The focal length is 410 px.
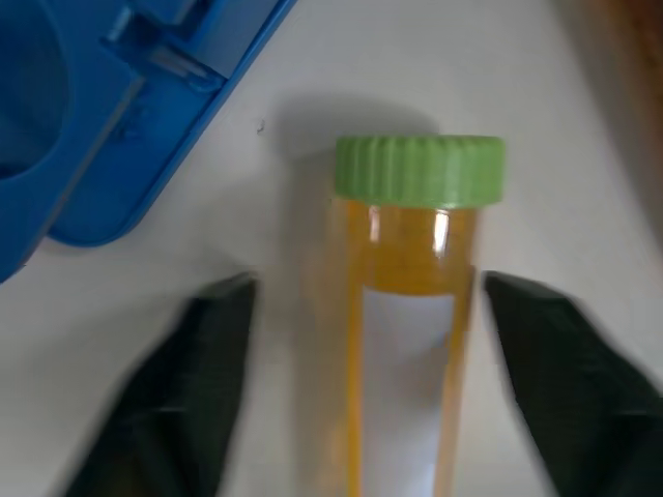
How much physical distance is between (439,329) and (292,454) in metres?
0.066

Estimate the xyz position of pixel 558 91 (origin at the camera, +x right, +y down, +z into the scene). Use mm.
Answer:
(53, -37, 95)

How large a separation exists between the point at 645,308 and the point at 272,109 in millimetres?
113

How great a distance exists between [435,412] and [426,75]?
0.255 ft

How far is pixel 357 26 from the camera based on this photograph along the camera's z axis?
0.091 meters

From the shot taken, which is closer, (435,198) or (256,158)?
(435,198)

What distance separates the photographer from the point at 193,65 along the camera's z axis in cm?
7.9

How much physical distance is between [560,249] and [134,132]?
4.23 inches

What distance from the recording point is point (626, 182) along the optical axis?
3.99 inches

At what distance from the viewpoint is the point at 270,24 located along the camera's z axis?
88 mm

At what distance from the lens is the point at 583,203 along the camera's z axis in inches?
4.04

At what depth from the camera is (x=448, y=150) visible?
76 mm

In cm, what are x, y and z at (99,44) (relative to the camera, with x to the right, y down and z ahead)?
(-3.3, -2.9, 5.7)

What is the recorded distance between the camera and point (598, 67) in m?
0.094

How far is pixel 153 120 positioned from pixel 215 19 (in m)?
0.033

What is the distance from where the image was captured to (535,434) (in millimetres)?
79

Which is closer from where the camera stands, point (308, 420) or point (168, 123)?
point (168, 123)

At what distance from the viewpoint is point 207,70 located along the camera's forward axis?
0.278 ft

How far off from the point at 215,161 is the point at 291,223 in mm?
24

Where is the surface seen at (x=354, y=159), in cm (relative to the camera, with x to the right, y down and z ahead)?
(0.4, -1.8, 8.1)
